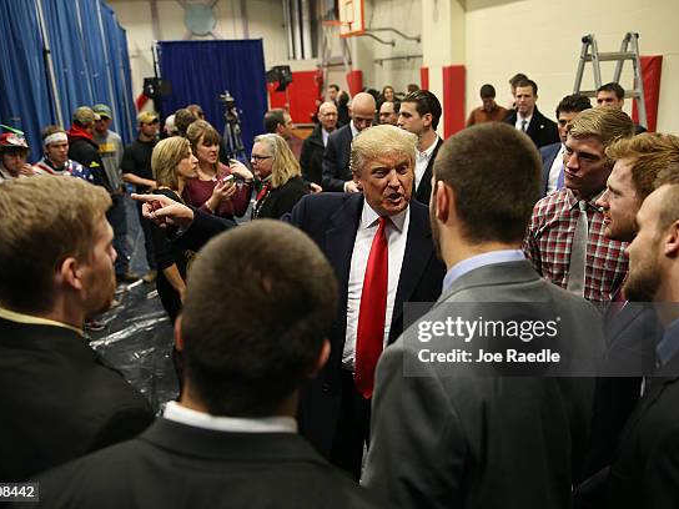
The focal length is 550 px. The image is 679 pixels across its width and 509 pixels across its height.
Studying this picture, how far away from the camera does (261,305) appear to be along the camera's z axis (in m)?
0.66

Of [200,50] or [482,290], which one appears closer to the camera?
[482,290]

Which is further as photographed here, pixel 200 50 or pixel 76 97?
pixel 200 50

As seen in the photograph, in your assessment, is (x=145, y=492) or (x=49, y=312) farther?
(x=49, y=312)

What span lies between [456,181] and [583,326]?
1.32 ft

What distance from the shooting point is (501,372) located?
103 centimetres

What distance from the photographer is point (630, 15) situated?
5660 mm

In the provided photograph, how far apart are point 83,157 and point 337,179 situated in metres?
2.41

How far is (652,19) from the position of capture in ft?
17.7

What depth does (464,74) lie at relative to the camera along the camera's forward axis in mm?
8580

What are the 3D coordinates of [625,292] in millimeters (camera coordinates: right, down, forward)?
(659, 88, 1276)

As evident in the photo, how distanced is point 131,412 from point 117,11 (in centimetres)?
1720

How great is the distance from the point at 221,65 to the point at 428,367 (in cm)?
1340

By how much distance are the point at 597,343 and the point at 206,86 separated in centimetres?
1315

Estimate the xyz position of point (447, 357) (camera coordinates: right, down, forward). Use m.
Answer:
(0.19, 0.19, 0.99)

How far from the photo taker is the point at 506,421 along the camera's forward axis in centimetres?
100

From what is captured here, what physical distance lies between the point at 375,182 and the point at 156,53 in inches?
504

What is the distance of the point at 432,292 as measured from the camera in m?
1.85

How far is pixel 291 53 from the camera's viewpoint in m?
16.4

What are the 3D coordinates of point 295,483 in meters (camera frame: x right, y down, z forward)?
(-0.05, 0.26, 0.64)

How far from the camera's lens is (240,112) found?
12987 millimetres

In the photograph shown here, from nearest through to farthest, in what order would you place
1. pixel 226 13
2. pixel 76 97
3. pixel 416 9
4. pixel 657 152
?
pixel 657 152, pixel 76 97, pixel 416 9, pixel 226 13

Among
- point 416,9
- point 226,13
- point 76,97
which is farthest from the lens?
point 226,13
